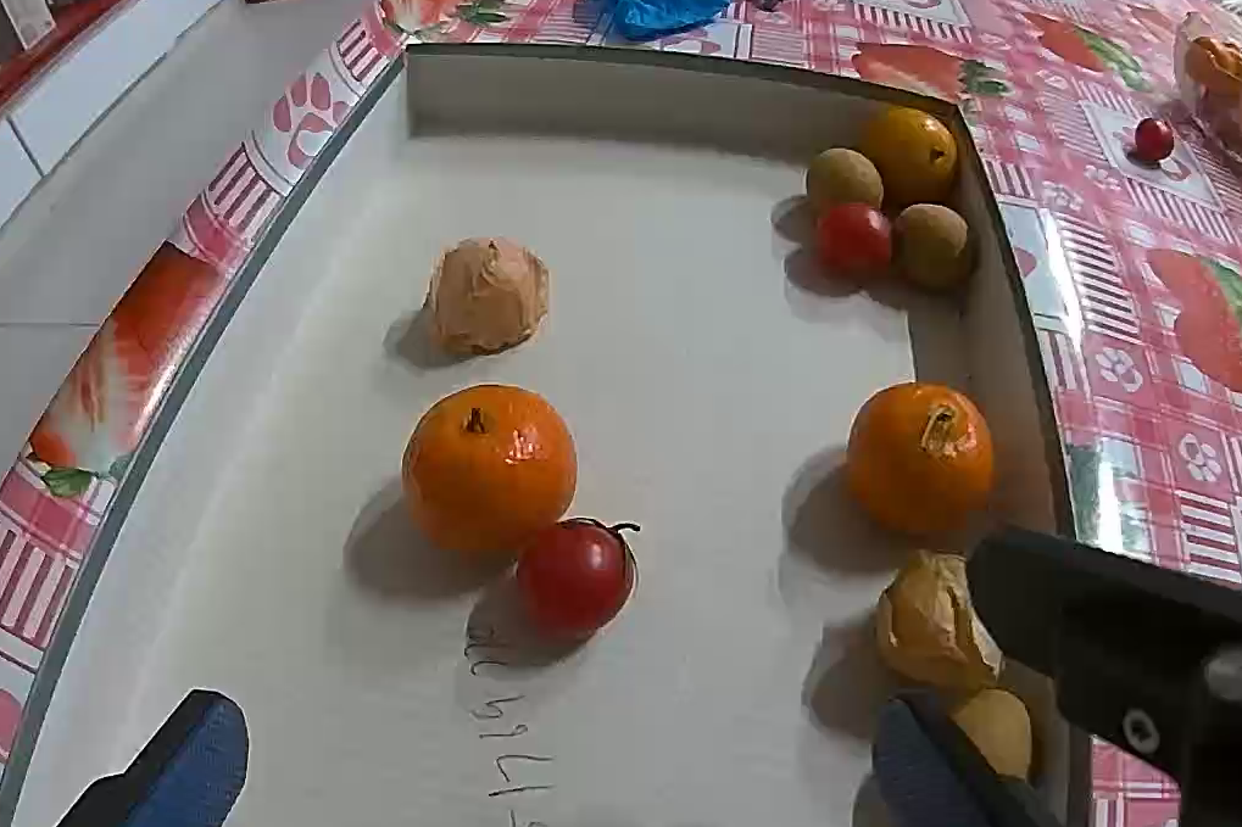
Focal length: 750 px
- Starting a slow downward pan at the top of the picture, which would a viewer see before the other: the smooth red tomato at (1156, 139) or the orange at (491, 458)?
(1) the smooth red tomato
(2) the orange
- 1
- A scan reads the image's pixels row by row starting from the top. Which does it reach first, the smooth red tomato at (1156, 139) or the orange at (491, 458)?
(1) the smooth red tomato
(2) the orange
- 1
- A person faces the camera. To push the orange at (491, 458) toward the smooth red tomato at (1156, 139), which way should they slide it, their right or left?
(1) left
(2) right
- 1
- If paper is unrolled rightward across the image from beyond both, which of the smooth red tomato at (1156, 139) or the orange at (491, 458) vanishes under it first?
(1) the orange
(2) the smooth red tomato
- 1
